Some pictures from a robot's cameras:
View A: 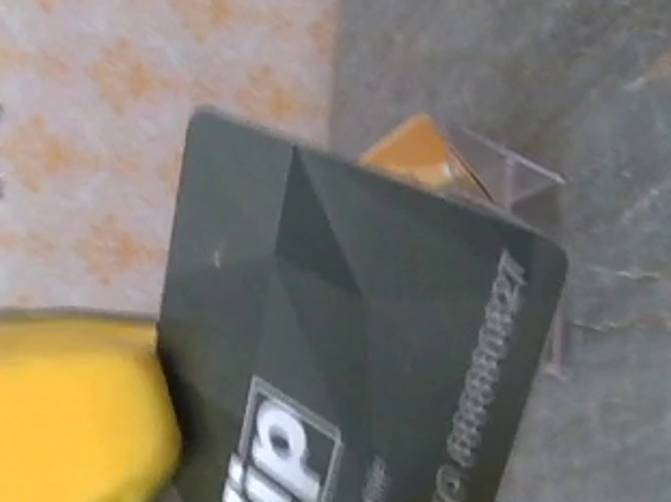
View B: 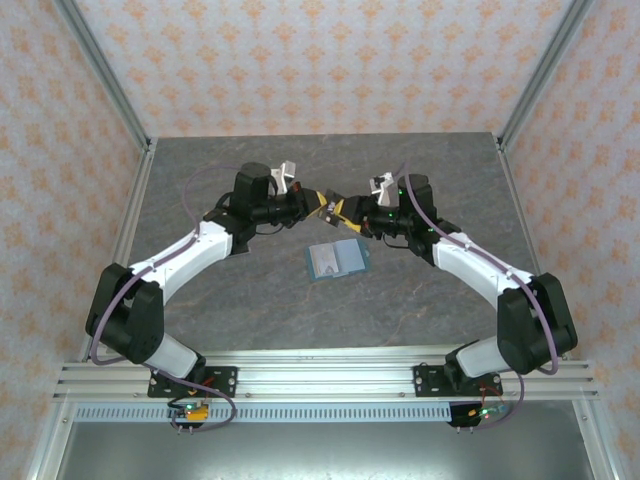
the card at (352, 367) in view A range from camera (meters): 0.09
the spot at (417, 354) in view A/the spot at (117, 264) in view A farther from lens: spot at (117, 264) in view A
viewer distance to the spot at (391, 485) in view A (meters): 0.08
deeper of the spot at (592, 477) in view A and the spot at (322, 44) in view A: spot at (322, 44) in view A
